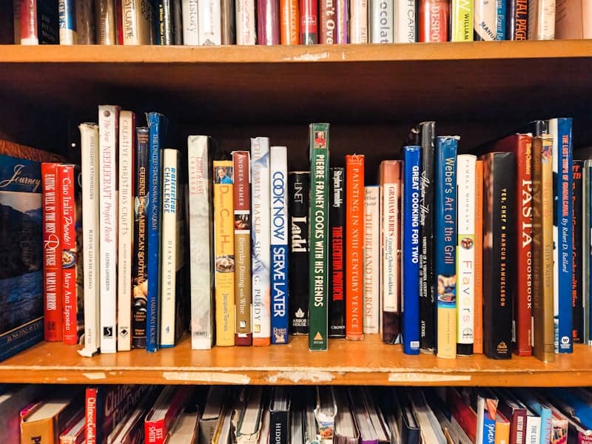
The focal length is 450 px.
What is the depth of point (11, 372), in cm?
49.8
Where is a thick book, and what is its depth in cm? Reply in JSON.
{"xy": [562, 233], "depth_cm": 52.4}
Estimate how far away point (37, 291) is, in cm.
56.0
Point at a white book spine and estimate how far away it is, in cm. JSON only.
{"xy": [107, 225], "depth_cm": 52.5}
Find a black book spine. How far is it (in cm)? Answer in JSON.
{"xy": [426, 239], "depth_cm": 52.5}
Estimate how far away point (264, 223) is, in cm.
54.2
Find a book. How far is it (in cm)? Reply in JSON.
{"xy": [126, 229], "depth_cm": 52.9}
